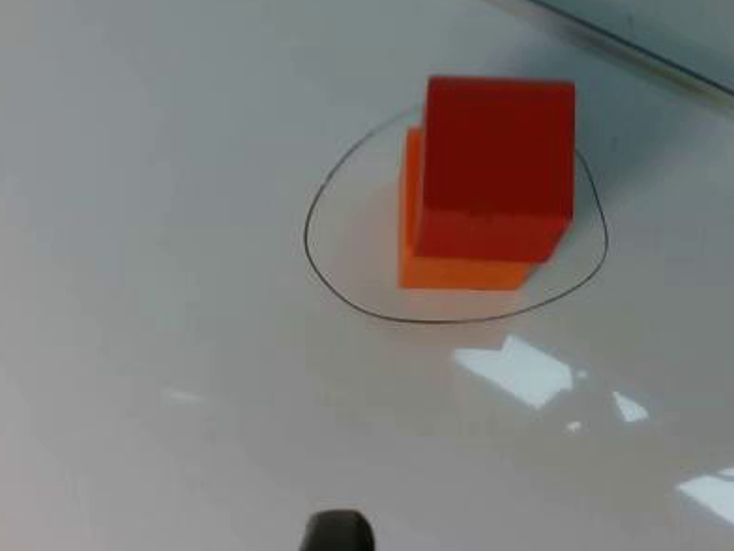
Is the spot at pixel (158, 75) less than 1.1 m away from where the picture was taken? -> yes
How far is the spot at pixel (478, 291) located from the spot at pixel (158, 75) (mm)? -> Around 176 mm, point to point.
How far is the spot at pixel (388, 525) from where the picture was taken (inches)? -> 16.1 in, roughly.
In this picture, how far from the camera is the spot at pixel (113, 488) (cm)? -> That's 42.3 cm.
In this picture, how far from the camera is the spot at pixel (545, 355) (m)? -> Its depth is about 0.443 m.
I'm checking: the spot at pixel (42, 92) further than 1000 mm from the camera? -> no
